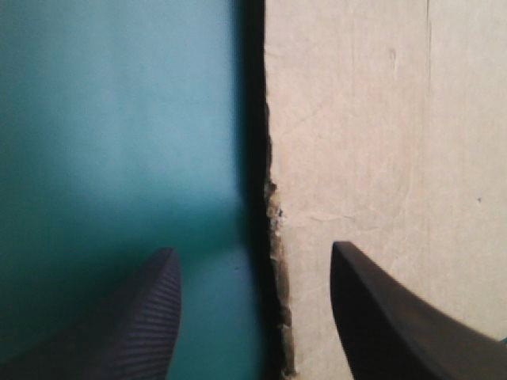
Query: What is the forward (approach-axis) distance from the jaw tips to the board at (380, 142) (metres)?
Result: The board at (380, 142): 0.067 m.
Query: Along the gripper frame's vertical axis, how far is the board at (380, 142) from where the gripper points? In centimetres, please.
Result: Go 2.1 cm up.
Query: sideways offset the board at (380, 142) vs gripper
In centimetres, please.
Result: About 5.7 cm right, I think.
